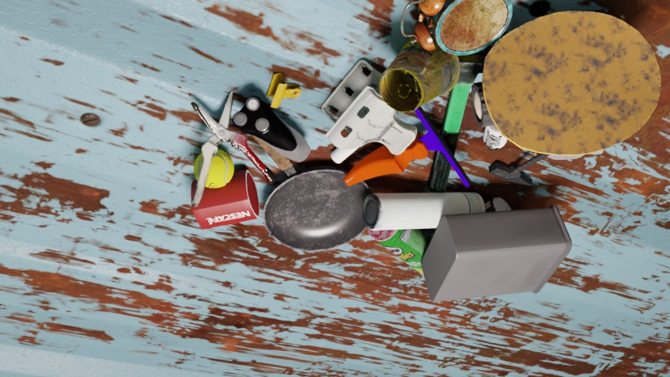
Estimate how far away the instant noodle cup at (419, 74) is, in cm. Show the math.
Opposite edges: (380, 79), (458, 79)
Real size parallel to the image plane ≈ 11.3 cm
Size in pixels = 458 - 380 = 78 px
Focal length ≈ 730 px
Distance = focal length × real size / size in pixels = 730 × 11.3 / 78 = 105.8 cm
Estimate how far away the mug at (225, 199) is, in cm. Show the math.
Opposite edges: (191, 208), (257, 192)
Real size parallel to the image plane ≈ 11.7 cm
Size in pixels = √((257 - 191)² + (208 - 192)²) = 68 px
Distance = focal length × real size / size in pixels = 730 × 11.7 / 68 = 125.6 cm
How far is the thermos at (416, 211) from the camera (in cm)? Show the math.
Opposite edges: (363, 212), (485, 208)
Real size parallel to the image plane ≈ 22.2 cm
Size in pixels = √((485 - 363)² + (212 - 208)²) = 122 px
Distance = focal length × real size / size in pixels = 730 × 22.2 / 122 = 132.8 cm
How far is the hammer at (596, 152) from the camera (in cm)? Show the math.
Opposite edges: (576, 11), (576, 159)
Real size parallel to the image plane ≈ 24.3 cm
Size in pixels = 159 - 11 = 148 px
Distance = focal length × real size / size in pixels = 730 × 24.3 / 148 = 119.9 cm
